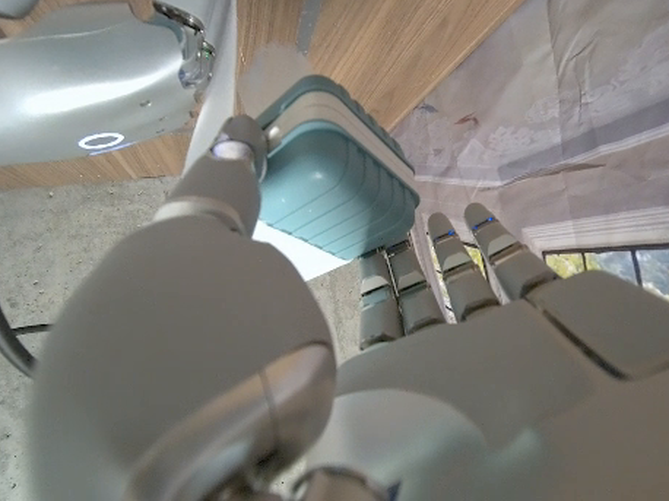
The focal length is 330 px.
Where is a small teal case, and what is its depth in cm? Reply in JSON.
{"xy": [339, 199], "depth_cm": 12.1}
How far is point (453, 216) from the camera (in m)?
0.586
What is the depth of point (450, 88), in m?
0.549
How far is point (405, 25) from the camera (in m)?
0.402
